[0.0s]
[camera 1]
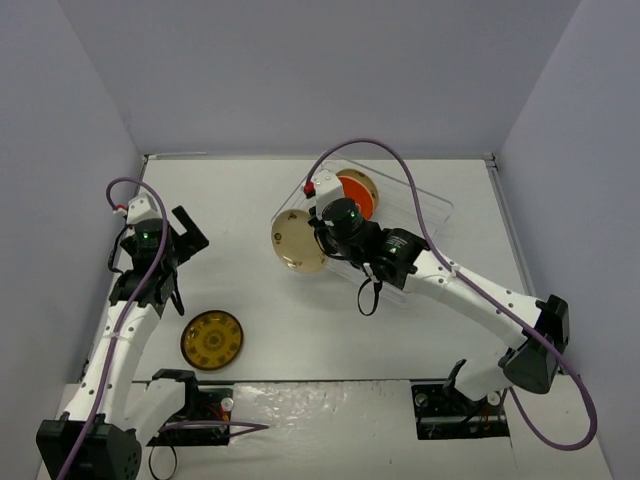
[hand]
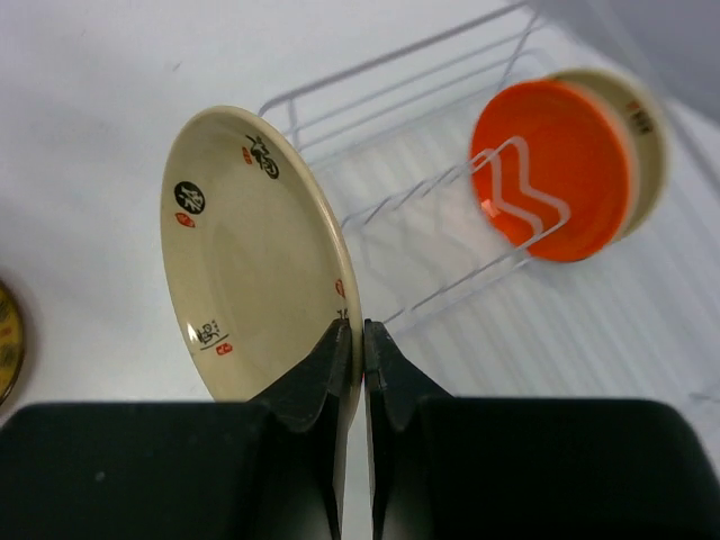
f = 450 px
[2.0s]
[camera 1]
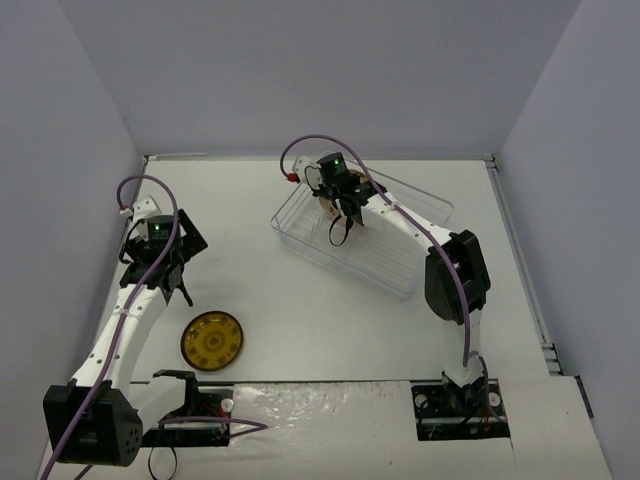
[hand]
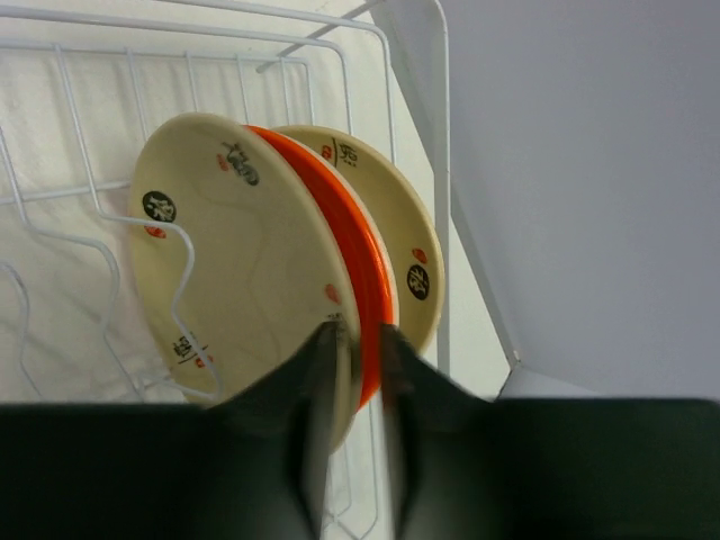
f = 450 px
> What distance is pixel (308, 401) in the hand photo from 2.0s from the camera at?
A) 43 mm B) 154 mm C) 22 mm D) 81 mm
D)
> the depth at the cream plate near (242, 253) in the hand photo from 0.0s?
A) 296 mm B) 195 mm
B)
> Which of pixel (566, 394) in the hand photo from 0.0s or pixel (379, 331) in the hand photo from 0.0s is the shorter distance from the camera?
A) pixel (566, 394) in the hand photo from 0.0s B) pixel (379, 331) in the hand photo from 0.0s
B)
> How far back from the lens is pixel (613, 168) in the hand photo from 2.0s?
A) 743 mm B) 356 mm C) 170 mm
B)
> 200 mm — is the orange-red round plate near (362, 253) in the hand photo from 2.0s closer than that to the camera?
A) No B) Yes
B)
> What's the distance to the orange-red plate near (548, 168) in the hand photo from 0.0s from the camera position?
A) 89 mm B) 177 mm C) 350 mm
C)
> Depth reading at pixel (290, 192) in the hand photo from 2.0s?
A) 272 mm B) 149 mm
B)
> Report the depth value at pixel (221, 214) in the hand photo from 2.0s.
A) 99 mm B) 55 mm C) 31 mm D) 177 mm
D)
